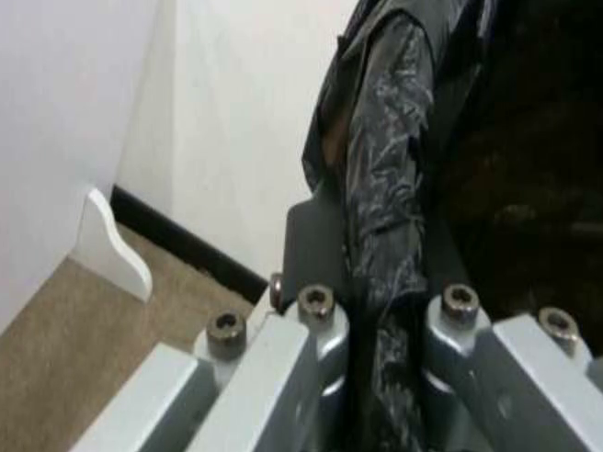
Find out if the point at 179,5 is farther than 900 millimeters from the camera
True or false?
false
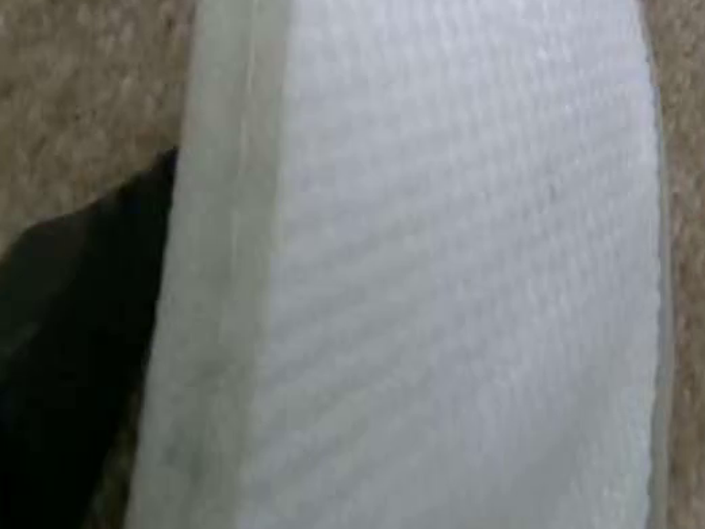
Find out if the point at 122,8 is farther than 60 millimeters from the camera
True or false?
true
